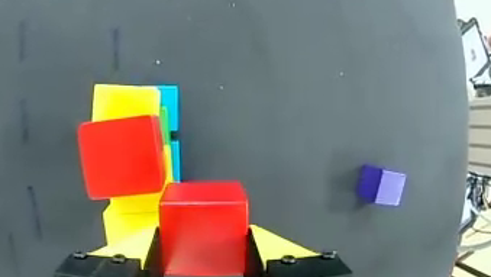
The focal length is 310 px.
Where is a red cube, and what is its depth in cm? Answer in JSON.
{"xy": [204, 228], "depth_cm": 10.3}
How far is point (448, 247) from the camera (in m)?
0.257
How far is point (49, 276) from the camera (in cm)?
21.8
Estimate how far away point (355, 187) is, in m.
0.243
